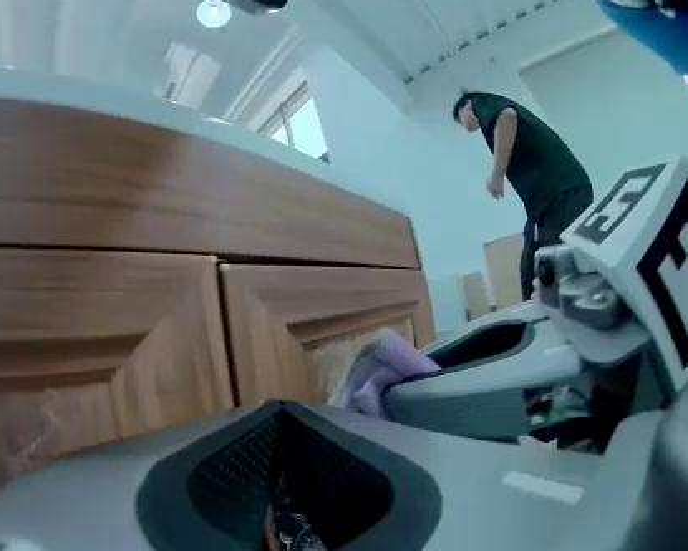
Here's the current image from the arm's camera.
How far is the surface at (113, 355) away from the surface at (421, 279)?
Roughly 13 inches.
In this picture, how far from the camera is the surface at (383, 266)?
Somewhere near 9 inches.
Am I right that the surface at (113, 355) is closer to the camera than the surface at (271, 256), or not? (yes/no)
Yes
More than 10 inches between the camera and the surface at (373, 324)? (yes/no)
No
